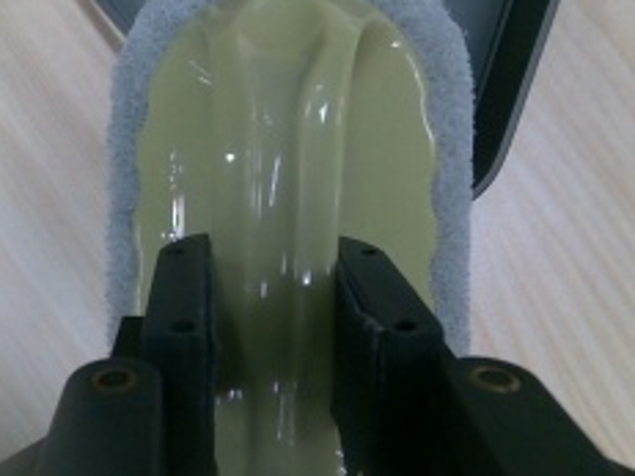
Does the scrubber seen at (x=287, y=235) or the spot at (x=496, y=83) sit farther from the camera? spot at (x=496, y=83)
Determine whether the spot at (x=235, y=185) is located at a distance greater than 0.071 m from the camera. Yes.
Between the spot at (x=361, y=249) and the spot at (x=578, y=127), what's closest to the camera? spot at (x=361, y=249)
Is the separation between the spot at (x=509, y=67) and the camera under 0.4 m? Yes.
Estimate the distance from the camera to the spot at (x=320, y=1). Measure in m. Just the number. 0.09
